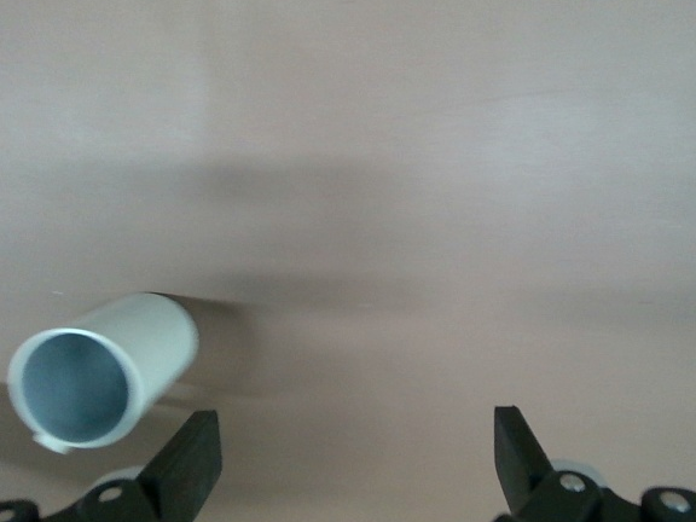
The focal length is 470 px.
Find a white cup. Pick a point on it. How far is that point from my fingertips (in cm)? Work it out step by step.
Where the fingertips would meet: pixel (358, 415), depth ≈ 16.4 cm
White cup: pixel (85, 378), depth ≈ 34.9 cm
Forward = object depth − fingertip depth = 34.9 − 16.4 = 18.5 cm
Right of the fingertips ≈ -21.9 cm
Down from the fingertips ≈ 4.1 cm
Distance = √(forward² + right² + down²) = √(18.5² + (-21.9)² + 4.1²) = 29.0 cm
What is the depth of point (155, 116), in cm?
36.9
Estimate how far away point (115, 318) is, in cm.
33.8
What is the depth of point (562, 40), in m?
0.348
